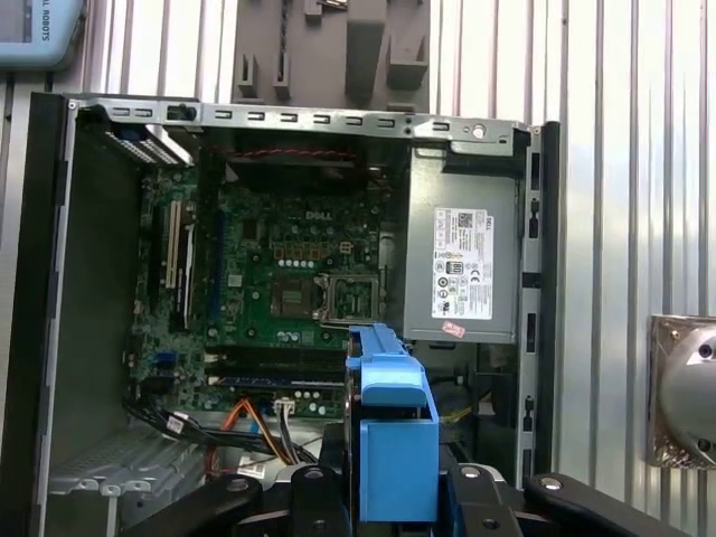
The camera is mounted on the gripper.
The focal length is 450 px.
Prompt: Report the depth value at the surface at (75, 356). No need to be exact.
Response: ~13 in.

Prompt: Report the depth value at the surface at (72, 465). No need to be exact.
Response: ~13 in.

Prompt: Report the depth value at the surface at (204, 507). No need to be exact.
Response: ~4 in.

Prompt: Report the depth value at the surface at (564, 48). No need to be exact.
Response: ~19 in.

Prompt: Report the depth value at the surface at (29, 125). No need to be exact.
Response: ~11 in.

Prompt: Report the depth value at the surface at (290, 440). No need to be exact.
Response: ~15 in.

